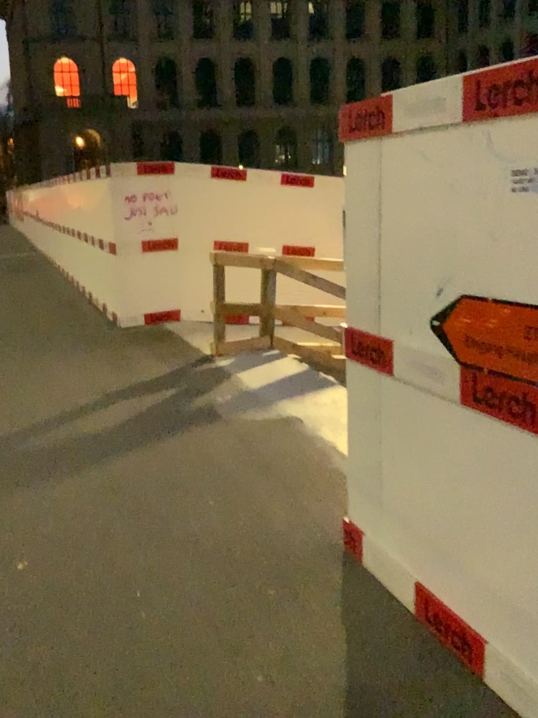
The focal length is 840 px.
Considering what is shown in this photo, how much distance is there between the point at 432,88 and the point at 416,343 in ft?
3.17

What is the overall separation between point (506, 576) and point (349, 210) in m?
1.62

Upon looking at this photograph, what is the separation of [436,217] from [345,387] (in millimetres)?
1079

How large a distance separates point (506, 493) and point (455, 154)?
1152mm

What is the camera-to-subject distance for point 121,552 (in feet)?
13.6

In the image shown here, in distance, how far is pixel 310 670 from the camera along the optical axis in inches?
124

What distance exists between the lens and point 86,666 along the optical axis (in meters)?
3.19

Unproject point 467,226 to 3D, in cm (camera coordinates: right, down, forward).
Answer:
(68, -45, 287)

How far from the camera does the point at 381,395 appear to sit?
3.66m

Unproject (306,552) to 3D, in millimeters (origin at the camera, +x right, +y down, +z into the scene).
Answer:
(181, 936, 4098)

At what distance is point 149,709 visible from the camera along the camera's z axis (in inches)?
115

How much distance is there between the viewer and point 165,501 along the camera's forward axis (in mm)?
4746

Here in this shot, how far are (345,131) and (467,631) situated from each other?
6.65 feet

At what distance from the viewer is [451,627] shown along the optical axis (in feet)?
10.6

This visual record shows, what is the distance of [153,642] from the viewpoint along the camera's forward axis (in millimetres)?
3344

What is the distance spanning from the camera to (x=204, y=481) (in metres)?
4.98

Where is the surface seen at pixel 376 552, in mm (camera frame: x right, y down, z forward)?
(476, 852, 3741)
